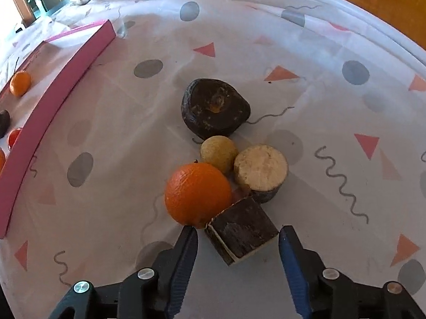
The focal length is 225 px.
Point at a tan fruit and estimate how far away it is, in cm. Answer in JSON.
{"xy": [218, 153], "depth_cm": 14.4}
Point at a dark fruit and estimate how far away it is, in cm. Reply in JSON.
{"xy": [215, 108], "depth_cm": 15.6}
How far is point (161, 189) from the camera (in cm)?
15.2
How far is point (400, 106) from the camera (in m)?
0.182
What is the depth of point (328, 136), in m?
0.173
